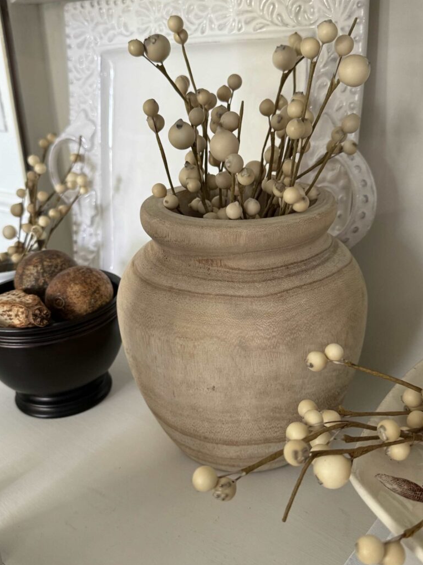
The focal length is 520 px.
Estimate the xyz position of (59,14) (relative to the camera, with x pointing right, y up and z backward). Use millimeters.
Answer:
(-204, 358, -696)

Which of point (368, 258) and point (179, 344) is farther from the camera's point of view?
point (368, 258)

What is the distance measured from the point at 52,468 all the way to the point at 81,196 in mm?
371

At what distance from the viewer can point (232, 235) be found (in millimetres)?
320

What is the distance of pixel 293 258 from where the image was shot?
1.12 feet

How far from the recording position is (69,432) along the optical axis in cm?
48

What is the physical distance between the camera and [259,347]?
0.32 meters

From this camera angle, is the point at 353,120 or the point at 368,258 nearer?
the point at 353,120

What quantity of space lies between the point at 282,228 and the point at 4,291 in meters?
0.34

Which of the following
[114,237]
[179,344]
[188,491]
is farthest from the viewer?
[114,237]

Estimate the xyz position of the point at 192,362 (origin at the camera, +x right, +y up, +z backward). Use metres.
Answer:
(-0.01, -0.05, -0.33)

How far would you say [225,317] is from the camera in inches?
12.9

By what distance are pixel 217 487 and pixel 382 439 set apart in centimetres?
8

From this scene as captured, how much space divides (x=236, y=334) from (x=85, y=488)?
0.19 m

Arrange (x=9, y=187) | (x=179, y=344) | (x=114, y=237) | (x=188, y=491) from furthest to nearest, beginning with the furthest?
(x=9, y=187) → (x=114, y=237) → (x=188, y=491) → (x=179, y=344)

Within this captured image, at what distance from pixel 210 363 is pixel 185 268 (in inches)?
2.6

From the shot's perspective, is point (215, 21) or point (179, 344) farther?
point (215, 21)

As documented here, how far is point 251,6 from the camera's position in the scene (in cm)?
48

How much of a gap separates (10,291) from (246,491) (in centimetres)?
30

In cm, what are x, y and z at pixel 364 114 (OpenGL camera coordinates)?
(14, 15, -47)

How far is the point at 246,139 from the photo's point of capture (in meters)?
0.52

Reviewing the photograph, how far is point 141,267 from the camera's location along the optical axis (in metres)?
0.38

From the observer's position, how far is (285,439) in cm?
37
